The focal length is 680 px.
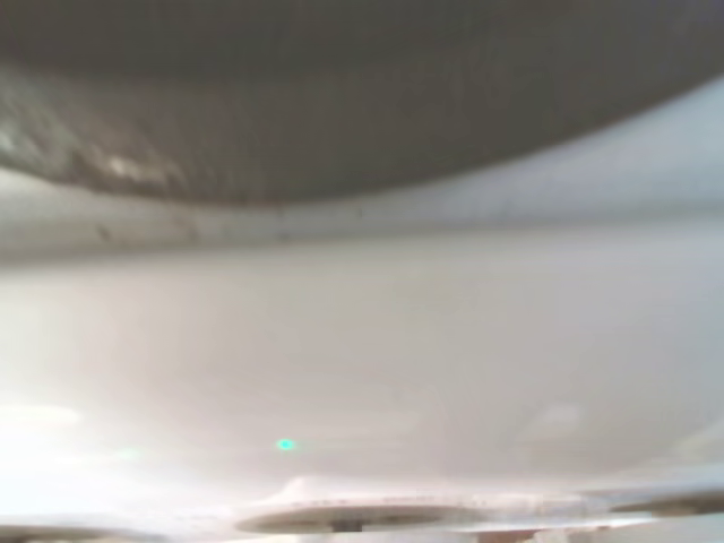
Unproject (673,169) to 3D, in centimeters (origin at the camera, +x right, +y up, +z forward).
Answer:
(3.5, 1.2, 7.9)

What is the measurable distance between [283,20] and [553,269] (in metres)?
0.043

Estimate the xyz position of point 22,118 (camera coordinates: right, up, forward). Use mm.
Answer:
(-41, 18, 80)

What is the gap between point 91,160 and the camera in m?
0.081

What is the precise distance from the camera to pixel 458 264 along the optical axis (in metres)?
0.078

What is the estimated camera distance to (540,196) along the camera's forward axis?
0.080 meters

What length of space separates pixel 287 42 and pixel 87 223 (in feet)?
0.109

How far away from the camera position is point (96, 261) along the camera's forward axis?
8.1cm

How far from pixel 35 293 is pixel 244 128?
0.031m

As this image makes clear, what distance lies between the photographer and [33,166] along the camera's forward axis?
0.269 feet

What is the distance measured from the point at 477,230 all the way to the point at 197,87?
1.43 inches

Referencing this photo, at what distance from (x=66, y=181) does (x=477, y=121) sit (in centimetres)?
5.0

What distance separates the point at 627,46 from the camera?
0.075 metres

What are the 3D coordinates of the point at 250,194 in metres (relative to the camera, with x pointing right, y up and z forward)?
(-0.014, 0.010, 0.080)

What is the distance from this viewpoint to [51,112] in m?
0.080

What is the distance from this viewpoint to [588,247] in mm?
78

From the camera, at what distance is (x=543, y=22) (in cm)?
7.5
